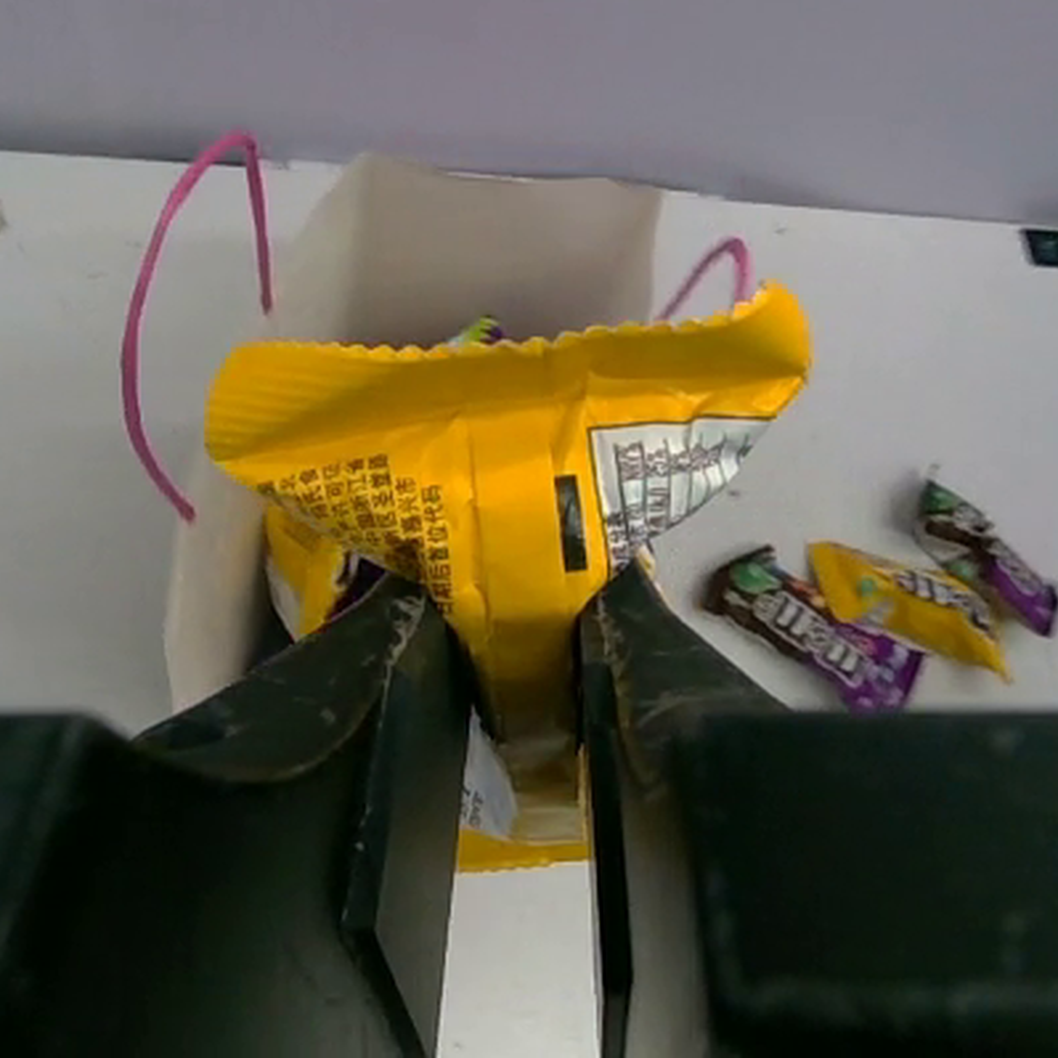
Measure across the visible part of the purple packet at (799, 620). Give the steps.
True size ~ 12.8 cm
Edges: (722, 567), (907, 695)
Size in the image = sqrt((907 - 722)**2 + (695 - 567)**2) = 225 px
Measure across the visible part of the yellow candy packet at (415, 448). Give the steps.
True size ~ 4.8 cm
Edges: (229, 358), (632, 554)
Size in the image = sqrt((632 - 229)**2 + (554 - 358)**2) = 448 px
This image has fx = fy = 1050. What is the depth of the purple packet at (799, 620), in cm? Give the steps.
Depth = focal length * true size / size in the image = 1050 * 12.8 / 225 = 59.7 cm
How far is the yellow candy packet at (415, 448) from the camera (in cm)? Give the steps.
Depth = focal length * true size / size in the image = 1050 * 4.8 / 448 = 11.2 cm
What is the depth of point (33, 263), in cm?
59.4
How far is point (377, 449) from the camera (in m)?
0.109
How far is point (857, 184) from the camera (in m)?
0.742
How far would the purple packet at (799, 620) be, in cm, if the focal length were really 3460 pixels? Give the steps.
Depth = focal length * true size / size in the image = 3460 * 12.8 / 225 = 196.8 cm
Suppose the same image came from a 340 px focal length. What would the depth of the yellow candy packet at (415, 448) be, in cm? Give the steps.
Depth = focal length * true size / size in the image = 340 * 4.8 / 448 = 3.6 cm
